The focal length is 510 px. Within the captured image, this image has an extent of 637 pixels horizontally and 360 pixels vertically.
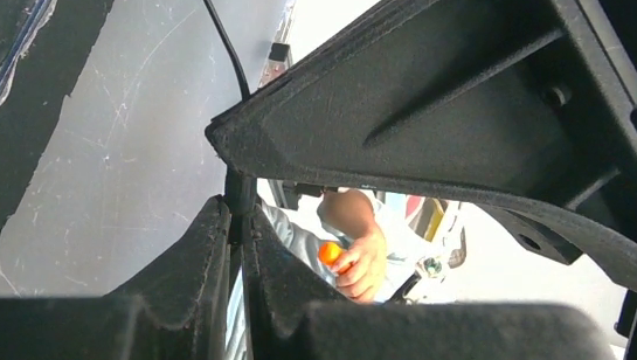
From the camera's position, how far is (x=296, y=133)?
0.12 m

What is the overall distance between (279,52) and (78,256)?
507 mm

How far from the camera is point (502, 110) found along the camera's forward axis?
130 mm

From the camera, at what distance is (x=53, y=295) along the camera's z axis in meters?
0.33

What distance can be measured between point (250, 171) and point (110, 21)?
266 mm

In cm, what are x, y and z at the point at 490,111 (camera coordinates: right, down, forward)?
(4.1, -1.7, 12.9)

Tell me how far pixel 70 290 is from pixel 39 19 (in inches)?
7.85

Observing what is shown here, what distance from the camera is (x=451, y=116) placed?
0.13 m

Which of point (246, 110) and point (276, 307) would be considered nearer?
point (276, 307)

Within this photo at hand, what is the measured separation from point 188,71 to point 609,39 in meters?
0.41

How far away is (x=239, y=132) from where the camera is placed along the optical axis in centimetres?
11.4

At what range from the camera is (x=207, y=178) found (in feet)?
2.01

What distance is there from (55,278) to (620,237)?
0.33m

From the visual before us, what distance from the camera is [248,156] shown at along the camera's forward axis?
11.6cm

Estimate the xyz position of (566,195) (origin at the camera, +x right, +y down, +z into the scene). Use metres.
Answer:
(0.059, 0.004, 0.133)

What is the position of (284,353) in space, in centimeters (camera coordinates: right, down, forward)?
(-0.3, 1.5, 4.6)

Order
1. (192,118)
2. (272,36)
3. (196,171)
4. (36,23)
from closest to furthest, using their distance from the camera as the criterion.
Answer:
1. (36,23)
2. (192,118)
3. (196,171)
4. (272,36)

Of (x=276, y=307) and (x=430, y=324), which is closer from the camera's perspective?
(x=430, y=324)

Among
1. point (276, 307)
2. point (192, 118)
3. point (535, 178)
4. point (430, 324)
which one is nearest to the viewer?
point (430, 324)

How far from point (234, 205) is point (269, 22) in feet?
2.11

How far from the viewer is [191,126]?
52.0cm

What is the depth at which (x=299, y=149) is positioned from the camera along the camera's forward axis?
0.12m
